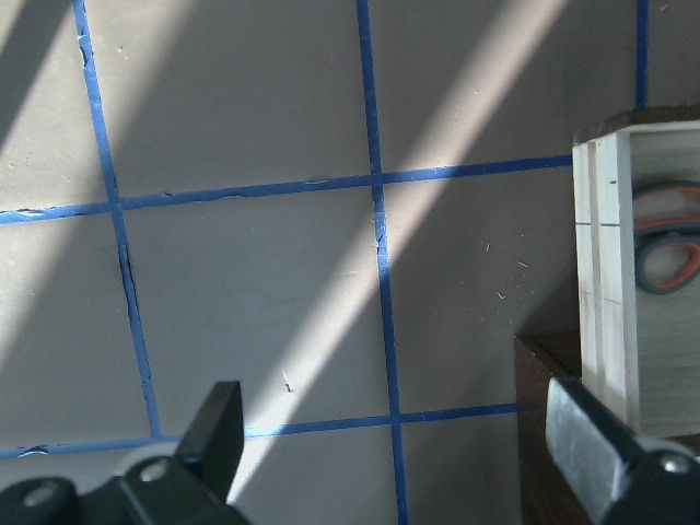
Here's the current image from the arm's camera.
how much do we translate the arm in the plane perpendicular to the gripper's axis to target the scissors
Use millimetres. Reply in plain English.
Go 198 mm to the right and 20 mm up.
how far ahead of the gripper tips is the scissors along its axis
Use millimetres. Reply in plain English.
Something like 203 mm.
